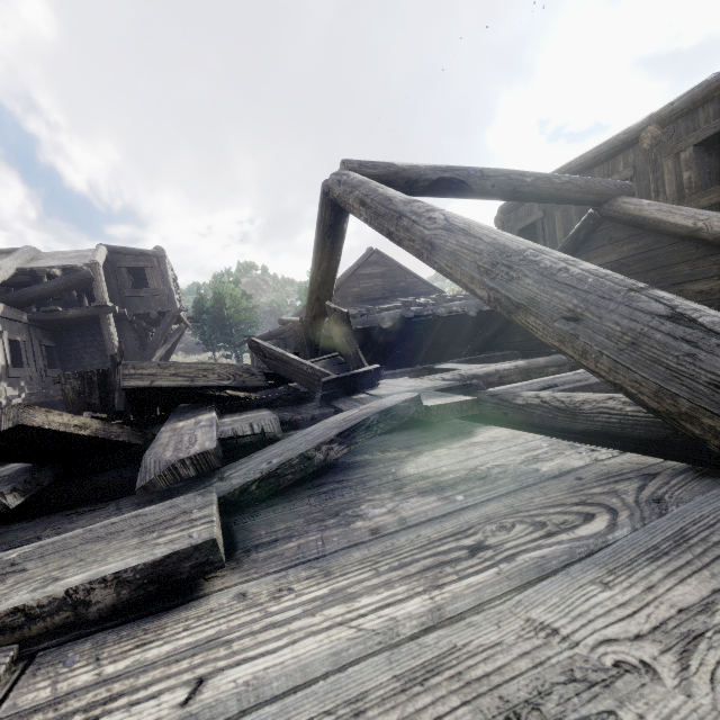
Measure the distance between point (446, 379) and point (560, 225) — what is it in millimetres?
7565

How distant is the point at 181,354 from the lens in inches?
2931

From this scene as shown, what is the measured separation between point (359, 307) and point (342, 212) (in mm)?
13067

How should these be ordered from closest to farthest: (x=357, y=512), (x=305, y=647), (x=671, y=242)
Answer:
(x=305, y=647)
(x=357, y=512)
(x=671, y=242)

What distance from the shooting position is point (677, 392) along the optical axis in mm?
1254

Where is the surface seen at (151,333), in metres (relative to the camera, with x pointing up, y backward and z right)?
(1.65, -22.41, -12.99)

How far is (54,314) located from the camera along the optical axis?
515 inches

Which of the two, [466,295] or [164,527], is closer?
[164,527]

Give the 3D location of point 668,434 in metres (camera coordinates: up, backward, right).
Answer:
(-0.33, -1.58, 1.35)

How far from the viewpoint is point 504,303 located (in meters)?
2.01

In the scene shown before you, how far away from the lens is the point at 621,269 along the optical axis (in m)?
6.05

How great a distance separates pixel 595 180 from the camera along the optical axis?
235 inches

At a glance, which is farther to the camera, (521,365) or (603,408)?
(521,365)

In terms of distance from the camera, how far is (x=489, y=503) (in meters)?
1.27

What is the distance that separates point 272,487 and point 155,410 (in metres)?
2.44

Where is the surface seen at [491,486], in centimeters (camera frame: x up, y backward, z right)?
(-50, -141, 51)

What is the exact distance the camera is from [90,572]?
0.97 m

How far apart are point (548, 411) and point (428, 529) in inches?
56.1

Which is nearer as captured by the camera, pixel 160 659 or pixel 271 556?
pixel 160 659

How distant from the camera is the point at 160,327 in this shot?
1641 cm

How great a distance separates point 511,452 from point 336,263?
15.8 ft

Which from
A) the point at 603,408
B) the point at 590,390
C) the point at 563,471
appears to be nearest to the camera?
the point at 563,471

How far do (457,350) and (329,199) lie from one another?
6.08m
